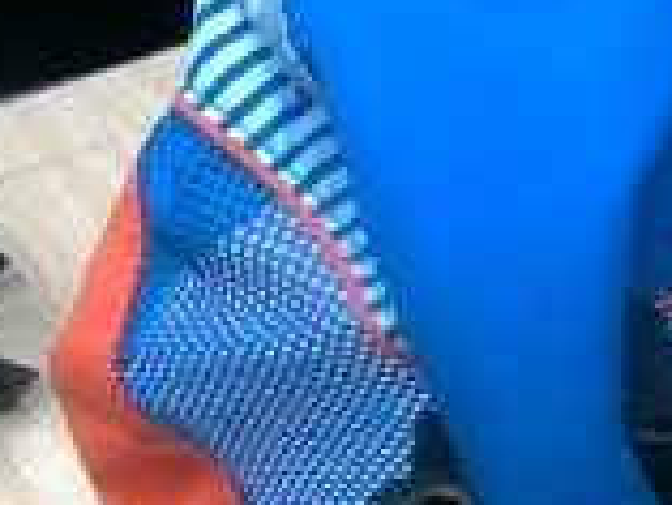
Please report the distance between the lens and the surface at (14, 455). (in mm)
449 millimetres.

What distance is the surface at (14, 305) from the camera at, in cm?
52.8 centimetres.

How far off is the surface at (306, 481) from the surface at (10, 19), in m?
1.706 metres.

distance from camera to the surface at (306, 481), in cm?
12.1 centimetres.

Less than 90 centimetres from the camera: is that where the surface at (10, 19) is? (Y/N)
N.

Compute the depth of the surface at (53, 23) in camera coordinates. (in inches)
68.3 inches.

